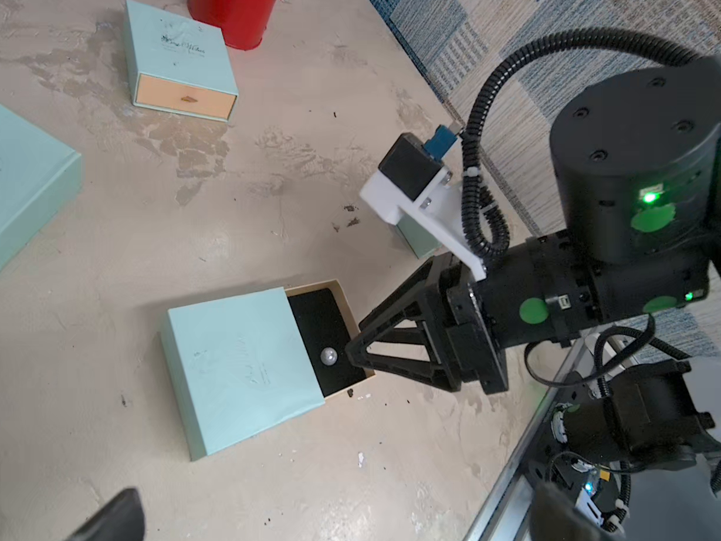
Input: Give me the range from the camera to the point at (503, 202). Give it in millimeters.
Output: 686 mm
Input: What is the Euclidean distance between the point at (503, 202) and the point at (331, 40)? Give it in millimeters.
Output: 369 mm
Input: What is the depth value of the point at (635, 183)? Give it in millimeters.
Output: 157 mm
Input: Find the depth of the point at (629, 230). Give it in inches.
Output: 6.9 in
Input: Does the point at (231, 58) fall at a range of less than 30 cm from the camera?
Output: no
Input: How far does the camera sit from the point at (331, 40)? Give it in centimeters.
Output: 59.9 cm
